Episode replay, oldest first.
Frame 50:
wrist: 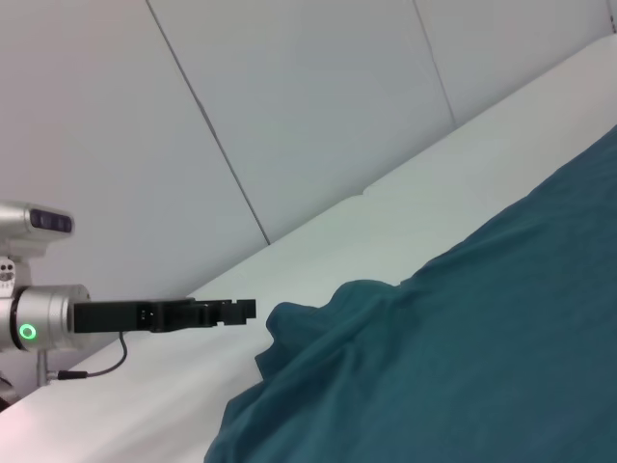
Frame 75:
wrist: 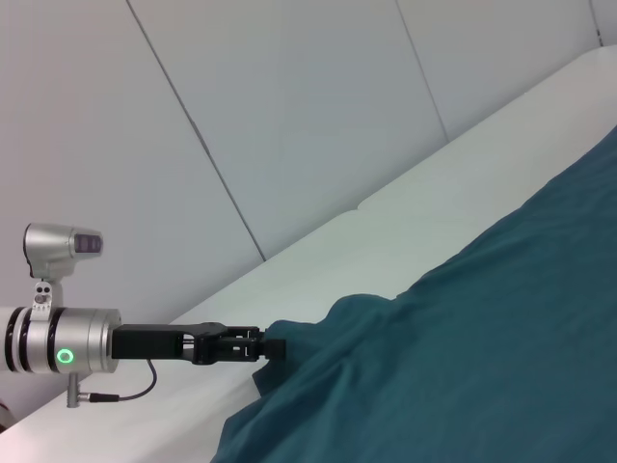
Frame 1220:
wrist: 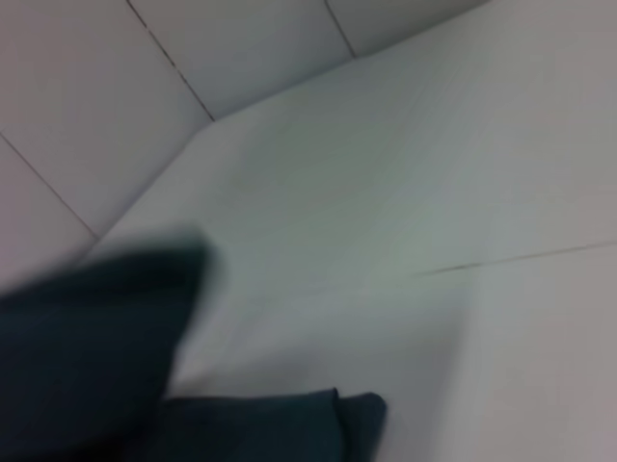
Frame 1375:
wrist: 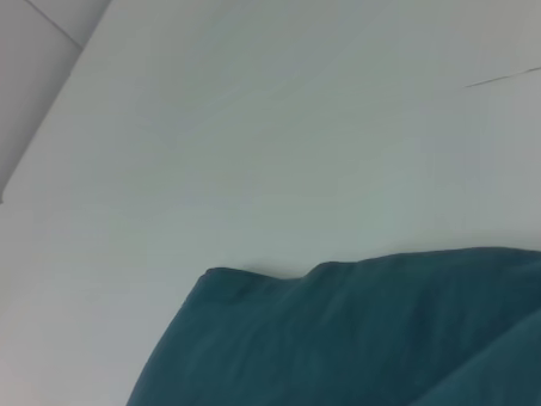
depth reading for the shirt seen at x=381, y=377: 12.1 inches
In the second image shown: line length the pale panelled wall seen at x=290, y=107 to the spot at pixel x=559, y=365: 23.1 inches
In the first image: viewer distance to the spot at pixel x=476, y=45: 38.9 inches
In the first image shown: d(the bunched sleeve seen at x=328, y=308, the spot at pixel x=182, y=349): 7.8 inches
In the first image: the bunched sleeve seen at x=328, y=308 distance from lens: 23.4 inches
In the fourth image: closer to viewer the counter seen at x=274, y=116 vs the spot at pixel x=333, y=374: the spot at pixel x=333, y=374
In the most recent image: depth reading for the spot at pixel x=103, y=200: 23.5 inches
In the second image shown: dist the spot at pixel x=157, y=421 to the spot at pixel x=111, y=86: 17.0 inches
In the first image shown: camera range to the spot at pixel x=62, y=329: 17.5 inches
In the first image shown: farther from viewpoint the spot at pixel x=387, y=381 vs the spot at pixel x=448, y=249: the spot at pixel x=448, y=249
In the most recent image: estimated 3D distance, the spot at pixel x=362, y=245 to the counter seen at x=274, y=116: 6.3 inches
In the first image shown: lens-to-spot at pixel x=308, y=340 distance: 21.7 inches
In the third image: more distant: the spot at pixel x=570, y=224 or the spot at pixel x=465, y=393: the spot at pixel x=570, y=224
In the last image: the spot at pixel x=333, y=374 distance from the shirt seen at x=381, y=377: 1.0 inches
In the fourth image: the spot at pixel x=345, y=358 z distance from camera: 12.8 inches
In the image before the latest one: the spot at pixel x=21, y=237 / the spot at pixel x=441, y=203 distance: 27.6 inches
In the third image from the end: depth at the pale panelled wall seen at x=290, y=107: 34.5 inches
